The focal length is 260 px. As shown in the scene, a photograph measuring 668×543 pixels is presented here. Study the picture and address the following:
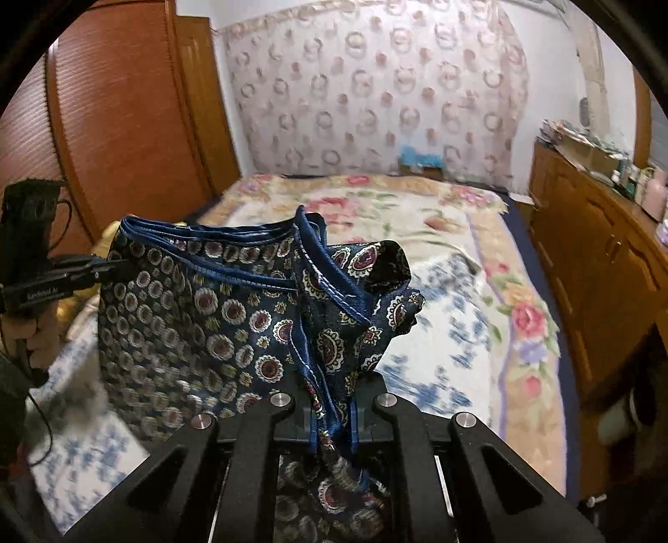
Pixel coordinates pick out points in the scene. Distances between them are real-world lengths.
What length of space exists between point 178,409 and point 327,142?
6.762 ft

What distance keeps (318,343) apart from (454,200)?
1.177 meters

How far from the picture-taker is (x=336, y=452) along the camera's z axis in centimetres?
8.0

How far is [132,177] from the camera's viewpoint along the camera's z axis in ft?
2.661

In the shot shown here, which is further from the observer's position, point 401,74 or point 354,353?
point 401,74

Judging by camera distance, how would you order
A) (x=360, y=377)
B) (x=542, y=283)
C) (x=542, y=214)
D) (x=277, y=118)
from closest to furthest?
(x=360, y=377), (x=542, y=283), (x=542, y=214), (x=277, y=118)

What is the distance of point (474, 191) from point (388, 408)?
133.9 cm

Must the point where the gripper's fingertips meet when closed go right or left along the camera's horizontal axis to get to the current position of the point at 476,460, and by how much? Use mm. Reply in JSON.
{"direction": "right", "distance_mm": 37}

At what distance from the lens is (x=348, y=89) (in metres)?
1.483

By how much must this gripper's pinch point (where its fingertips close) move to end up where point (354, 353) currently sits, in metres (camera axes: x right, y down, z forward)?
(0.008, -0.012, -0.035)

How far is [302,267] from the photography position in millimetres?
112

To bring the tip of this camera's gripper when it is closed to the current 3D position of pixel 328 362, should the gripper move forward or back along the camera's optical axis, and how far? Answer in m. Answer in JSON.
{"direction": "back", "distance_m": 0.033}

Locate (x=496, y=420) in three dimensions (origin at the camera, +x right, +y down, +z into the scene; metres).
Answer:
(0.324, 0.261, 0.383)

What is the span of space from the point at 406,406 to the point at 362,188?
1.248 meters

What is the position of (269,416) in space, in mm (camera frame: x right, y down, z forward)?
(-19, 39, 70)

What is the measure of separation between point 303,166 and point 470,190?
55.79 inches

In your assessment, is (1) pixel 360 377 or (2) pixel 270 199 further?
(2) pixel 270 199

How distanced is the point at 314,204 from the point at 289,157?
1161 mm

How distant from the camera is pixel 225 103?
172.4 centimetres

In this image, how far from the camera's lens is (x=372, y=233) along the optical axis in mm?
902

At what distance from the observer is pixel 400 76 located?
1.314m

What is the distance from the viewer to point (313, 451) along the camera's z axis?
6.7 centimetres

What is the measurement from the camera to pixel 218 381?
0.178 meters

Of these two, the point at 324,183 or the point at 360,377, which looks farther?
the point at 324,183

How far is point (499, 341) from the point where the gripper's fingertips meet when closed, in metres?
0.558

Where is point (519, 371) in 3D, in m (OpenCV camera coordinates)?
(0.421, 0.189, 0.445)

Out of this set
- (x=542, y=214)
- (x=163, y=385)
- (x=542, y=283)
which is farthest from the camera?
(x=542, y=214)
